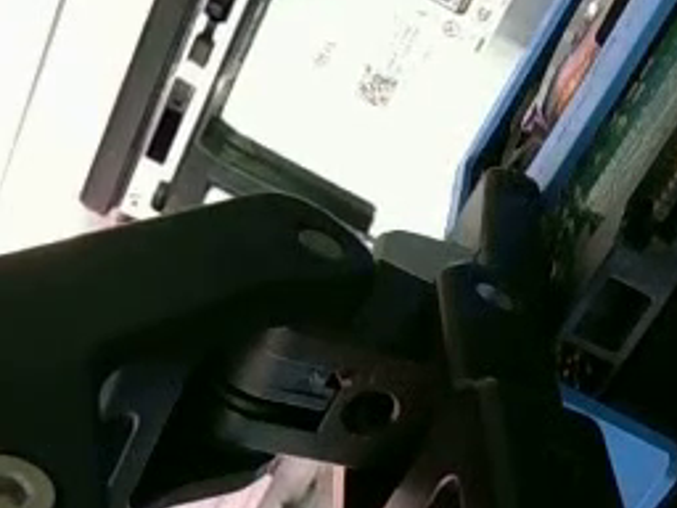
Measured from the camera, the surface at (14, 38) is 49.3 cm away.
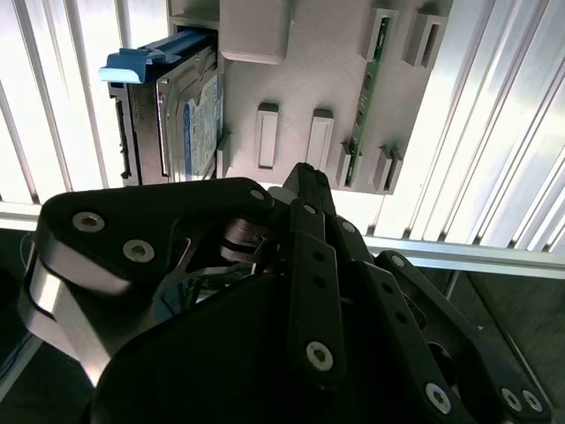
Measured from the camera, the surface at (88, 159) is 33.9 cm away.
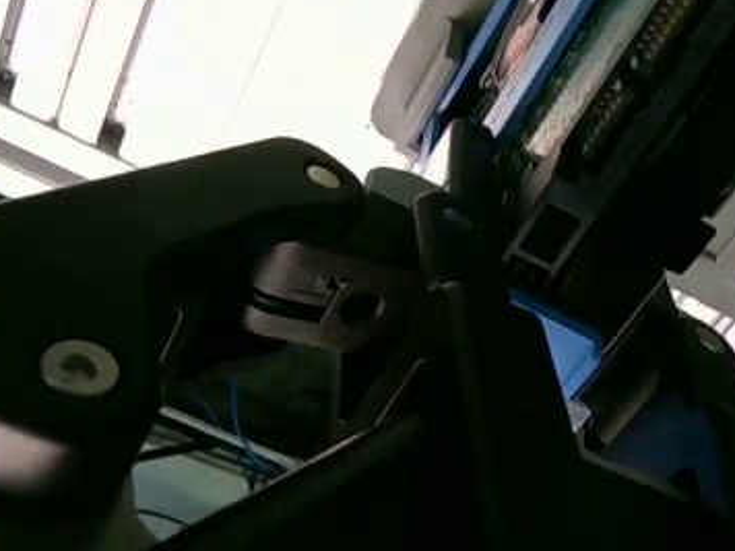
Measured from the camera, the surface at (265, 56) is 28.1 cm away.
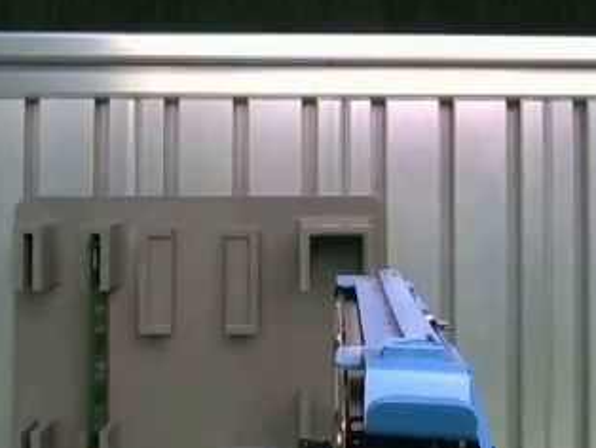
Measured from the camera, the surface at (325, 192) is 43.2 cm away.
